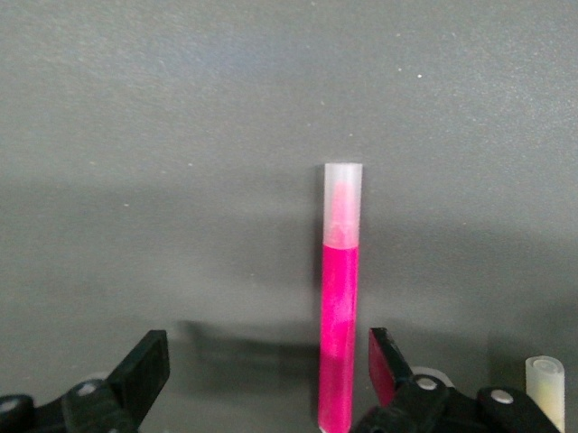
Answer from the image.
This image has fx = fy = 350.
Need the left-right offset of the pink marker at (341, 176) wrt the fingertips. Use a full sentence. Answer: Laterally, the pink marker at (341, 176) lies away from the gripper tips by 1.2 in to the right.
